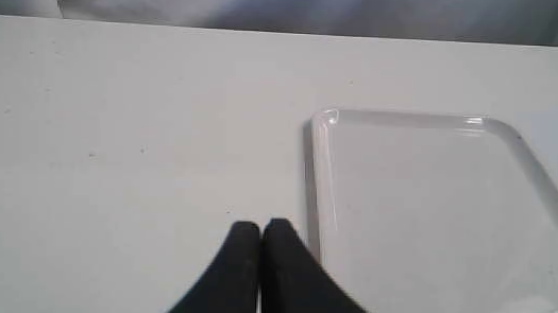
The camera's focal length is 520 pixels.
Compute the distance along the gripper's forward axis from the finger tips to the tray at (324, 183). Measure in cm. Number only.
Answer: 28.4
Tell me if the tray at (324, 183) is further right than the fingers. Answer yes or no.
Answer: yes
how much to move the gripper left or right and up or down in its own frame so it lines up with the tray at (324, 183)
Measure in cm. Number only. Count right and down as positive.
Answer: (5.3, 11.1)
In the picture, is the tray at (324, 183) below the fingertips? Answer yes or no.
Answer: no
